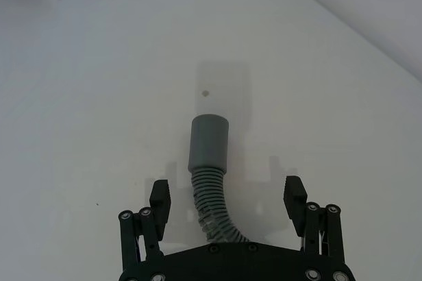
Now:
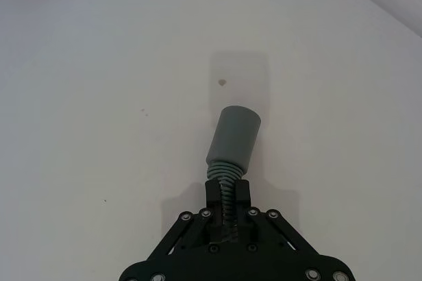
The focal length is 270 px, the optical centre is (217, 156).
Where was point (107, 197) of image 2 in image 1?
[98, 201]
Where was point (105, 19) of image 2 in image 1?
[94, 32]
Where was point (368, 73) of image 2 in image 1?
[339, 83]
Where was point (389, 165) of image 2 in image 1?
[359, 167]
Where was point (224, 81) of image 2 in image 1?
[207, 93]
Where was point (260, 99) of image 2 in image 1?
[242, 107]
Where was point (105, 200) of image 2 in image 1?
[96, 204]
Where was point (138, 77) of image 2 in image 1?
[127, 86]
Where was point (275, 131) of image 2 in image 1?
[255, 137]
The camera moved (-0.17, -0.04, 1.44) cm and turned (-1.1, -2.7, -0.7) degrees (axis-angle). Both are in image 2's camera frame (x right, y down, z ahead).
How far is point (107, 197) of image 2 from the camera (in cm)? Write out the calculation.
Same point in image 1: (98, 201)
Lens distortion: small
Without the rotation = (98, 201) rotated by (1.1, 2.7, 0.7) degrees = (113, 194)
Shift in x = 113 - 107 = 6 px, too small to triangulate
Depth by eye ~ 18.9 cm
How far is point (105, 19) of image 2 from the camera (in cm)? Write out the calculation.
Same point in image 1: (94, 32)
Lens distortion: small
Without the rotation = (94, 32) rotated by (1.1, 2.7, 0.7) degrees = (110, 27)
Shift in y = 27 - 19 = 8 px, too small to triangulate
Depth by eye ~ 22.7 cm
